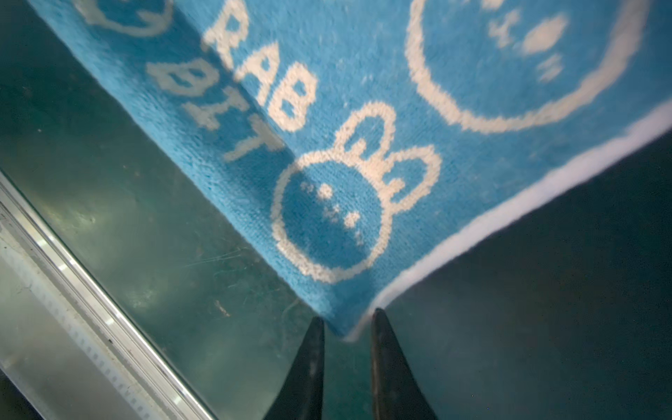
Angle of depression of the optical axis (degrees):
61
